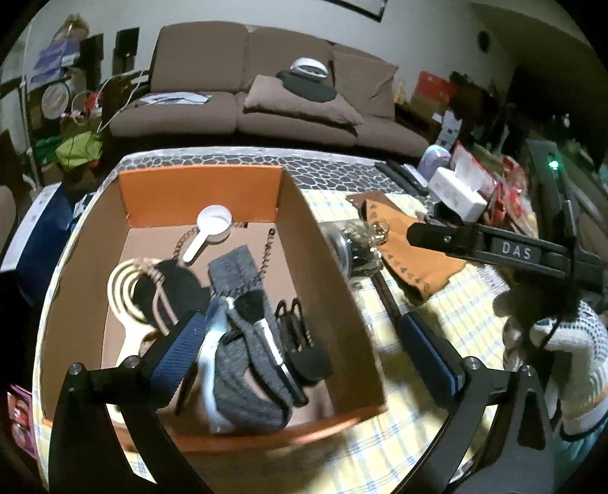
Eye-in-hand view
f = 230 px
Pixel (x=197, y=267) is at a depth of 27 centimeters.
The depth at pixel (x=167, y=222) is 30 centimeters.
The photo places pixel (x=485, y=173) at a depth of 48 centimeters.
